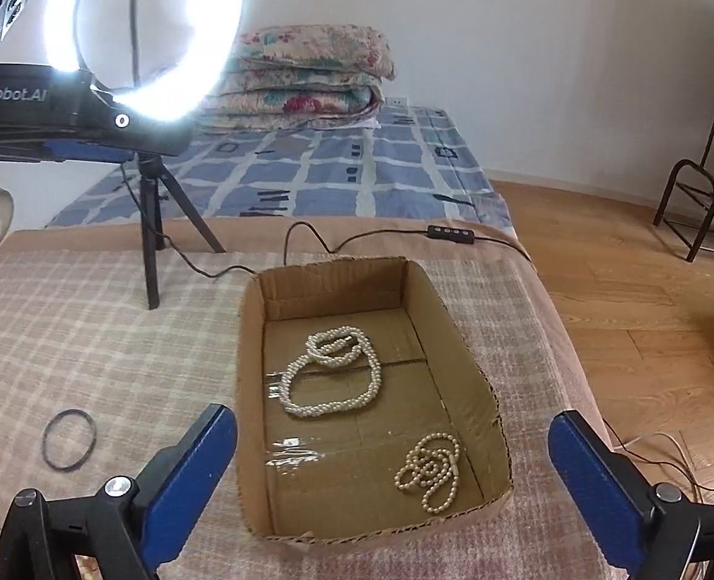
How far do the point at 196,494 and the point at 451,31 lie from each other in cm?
163.3

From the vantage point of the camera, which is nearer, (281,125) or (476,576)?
(476,576)

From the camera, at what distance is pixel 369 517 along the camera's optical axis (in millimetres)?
235

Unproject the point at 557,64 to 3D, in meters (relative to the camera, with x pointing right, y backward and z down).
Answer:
(0.822, -1.242, -0.967)

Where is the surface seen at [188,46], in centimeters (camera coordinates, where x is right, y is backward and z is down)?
(-16.6, -28.5, -23.1)

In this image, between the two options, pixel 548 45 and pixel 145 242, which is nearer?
pixel 145 242

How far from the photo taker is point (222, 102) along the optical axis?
1004 mm

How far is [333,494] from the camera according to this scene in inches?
9.84

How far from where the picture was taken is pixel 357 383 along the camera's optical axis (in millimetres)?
334

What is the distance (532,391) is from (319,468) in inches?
7.91

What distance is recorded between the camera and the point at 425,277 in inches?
14.17

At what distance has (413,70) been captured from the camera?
4.460 ft

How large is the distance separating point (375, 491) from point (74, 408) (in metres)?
0.307

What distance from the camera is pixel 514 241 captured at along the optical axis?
21.71 inches

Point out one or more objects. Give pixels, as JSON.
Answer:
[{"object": "cardboard box", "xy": [452, 318]}]

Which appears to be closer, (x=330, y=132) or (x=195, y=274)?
(x=195, y=274)

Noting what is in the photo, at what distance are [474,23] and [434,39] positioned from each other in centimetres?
18.0

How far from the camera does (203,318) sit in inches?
16.01
